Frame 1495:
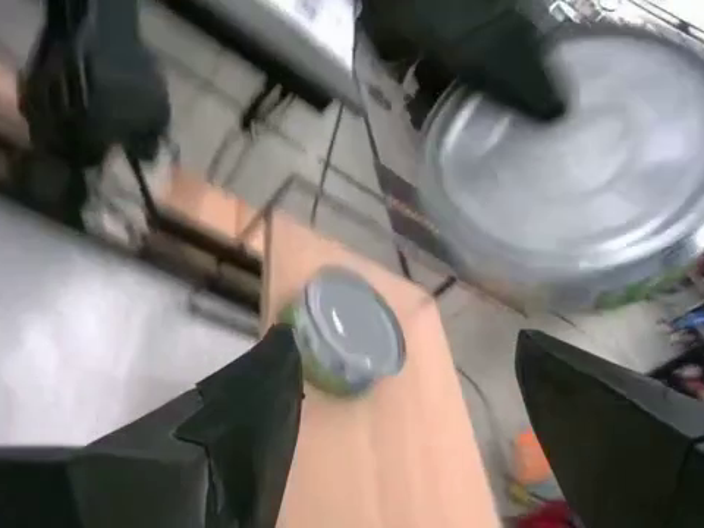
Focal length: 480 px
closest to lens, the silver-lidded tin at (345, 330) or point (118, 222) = The silver-lidded tin at (345, 330).
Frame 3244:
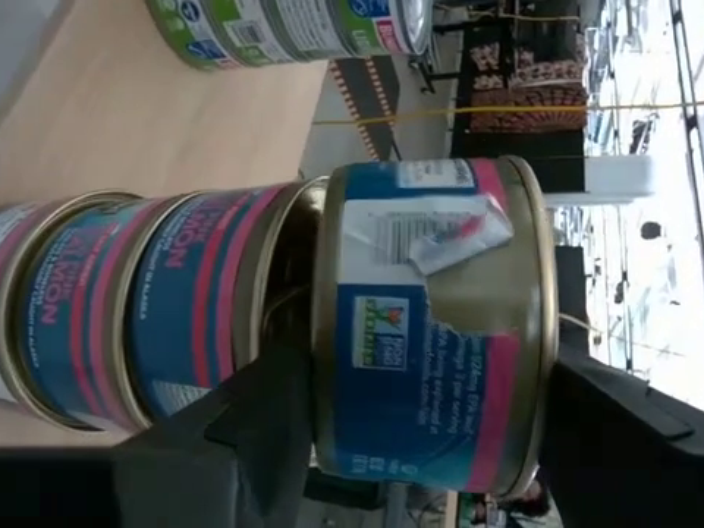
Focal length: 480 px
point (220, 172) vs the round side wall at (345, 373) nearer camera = The round side wall at (345, 373).
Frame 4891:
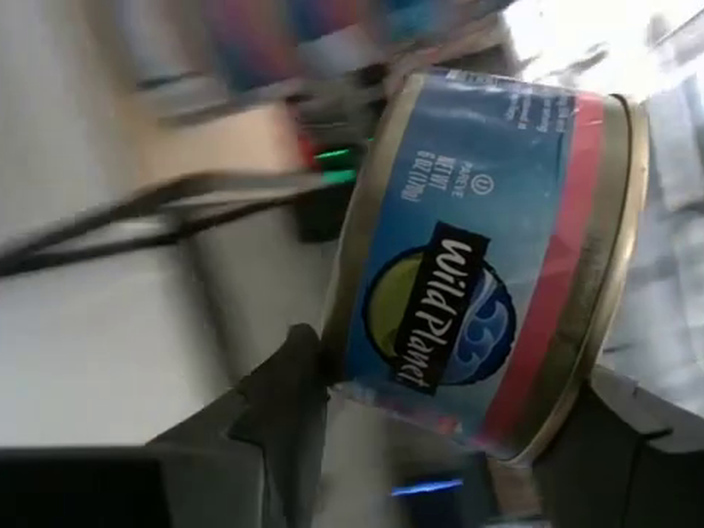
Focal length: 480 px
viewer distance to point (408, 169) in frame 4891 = 8.2 centimeters.
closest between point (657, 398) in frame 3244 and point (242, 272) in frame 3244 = Point (657, 398) in frame 3244.
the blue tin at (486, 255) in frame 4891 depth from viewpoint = 7.8 centimeters.
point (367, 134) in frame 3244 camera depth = 331.9 centimeters.
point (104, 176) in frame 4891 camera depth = 38.7 centimeters.
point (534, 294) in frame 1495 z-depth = 12.5 centimeters.
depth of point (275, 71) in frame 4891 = 23.7 centimeters.
